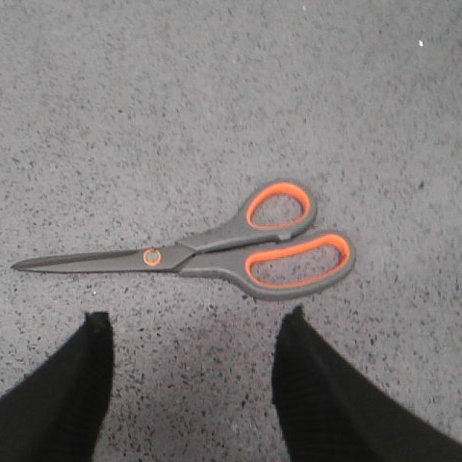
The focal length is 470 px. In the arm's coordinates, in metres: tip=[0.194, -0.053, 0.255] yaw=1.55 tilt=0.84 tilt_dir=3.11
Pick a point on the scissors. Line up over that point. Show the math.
Scissors: at (225, 252)
Going straight down, the gripper lands at: (180, 409)
Error right in the picture ≈ 0.023 m
Error up in the picture ≈ 0.085 m
Picture right, in the arm's axes = (cos(yaw), sin(yaw)) = (cos(1.55), sin(1.55)) = (0.021, 1.000)
Picture up, in the arm's axes = (-sin(yaw), cos(yaw)) = (-1.000, 0.021)
Move = error right × picture right + error up × picture up = 0.023 × (0.021, 1.000) + 0.085 × (-1.000, 0.021) = (-0.085, 0.025) m
Target = tip + move = (0.194, -0.053) + (-0.085, 0.025) = (0.109, -0.028) m
Distance to move = √((-0.085)² + 0.025²) = 0.089 m
Lined up before moving (within 0.02 m)? 0.089 ≥ 0.02, so no
